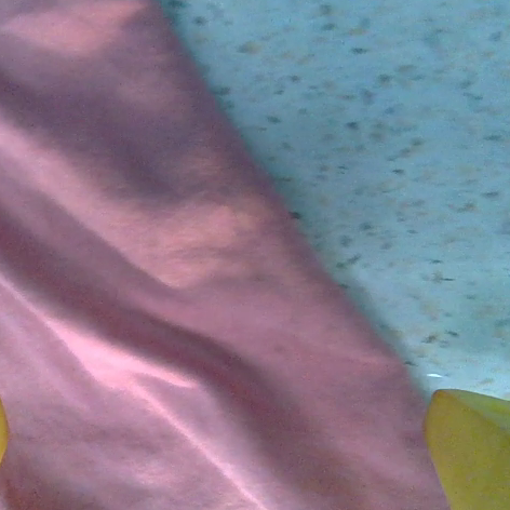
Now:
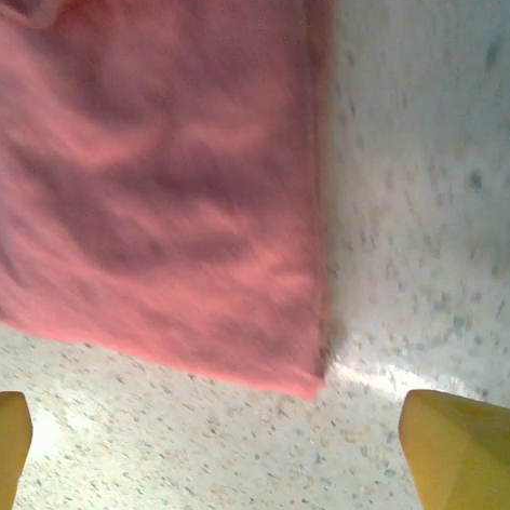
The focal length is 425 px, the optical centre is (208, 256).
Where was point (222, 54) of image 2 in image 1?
out of view
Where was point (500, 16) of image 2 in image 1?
out of view
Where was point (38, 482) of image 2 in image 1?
out of view
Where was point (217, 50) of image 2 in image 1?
out of view
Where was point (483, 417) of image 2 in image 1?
on the gripper
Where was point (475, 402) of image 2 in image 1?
on the gripper
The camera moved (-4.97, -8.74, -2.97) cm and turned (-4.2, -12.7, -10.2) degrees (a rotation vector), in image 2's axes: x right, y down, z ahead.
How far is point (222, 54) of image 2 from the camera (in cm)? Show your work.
Match in image 1: out of view, so can't triangulate
Estimated depth ≈ 12.1 cm
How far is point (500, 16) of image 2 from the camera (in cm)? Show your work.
Match in image 1: out of view, so can't triangulate
Estimated depth ≈ 10.2 cm
